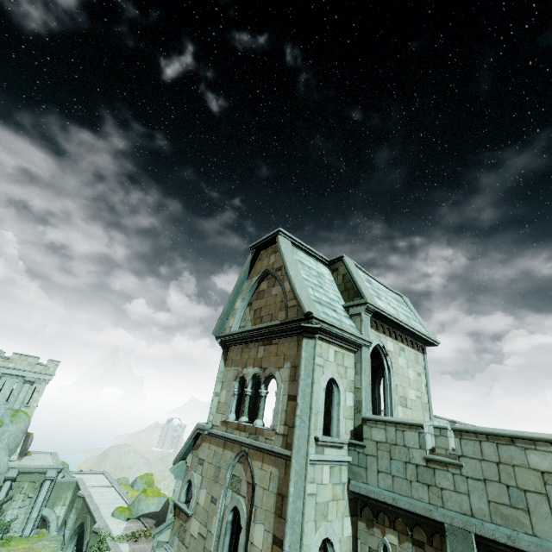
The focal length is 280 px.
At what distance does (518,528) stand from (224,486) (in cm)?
849

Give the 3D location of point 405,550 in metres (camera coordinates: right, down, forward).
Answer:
(3.48, 7.37, 7.41)

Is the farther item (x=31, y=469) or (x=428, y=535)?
(x=31, y=469)

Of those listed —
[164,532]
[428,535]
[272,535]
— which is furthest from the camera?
[164,532]

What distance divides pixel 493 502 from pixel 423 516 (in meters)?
1.81

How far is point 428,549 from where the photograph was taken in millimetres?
7074

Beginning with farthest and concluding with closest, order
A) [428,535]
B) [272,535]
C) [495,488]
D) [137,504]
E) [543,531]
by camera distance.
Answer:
[137,504] → [272,535] → [428,535] → [495,488] → [543,531]

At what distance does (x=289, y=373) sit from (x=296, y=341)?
1141 millimetres

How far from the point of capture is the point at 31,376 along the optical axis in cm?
3259

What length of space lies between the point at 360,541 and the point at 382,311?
7767mm

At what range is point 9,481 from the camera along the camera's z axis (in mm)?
28922

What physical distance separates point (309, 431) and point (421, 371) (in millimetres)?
9021

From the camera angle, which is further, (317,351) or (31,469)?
(31,469)

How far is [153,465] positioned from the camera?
79.8 meters

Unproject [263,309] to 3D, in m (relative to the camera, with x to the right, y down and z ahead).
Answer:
(-0.57, 1.51, 12.56)

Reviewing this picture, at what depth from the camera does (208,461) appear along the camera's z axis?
11336 millimetres

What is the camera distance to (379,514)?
323 inches

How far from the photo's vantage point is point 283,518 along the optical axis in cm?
774

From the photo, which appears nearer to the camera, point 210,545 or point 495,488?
point 495,488

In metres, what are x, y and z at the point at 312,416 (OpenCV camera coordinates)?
(1.17, 4.49, 8.84)

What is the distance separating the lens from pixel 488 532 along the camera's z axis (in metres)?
6.23

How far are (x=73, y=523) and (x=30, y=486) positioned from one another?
707 cm

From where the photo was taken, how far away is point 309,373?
9.11m
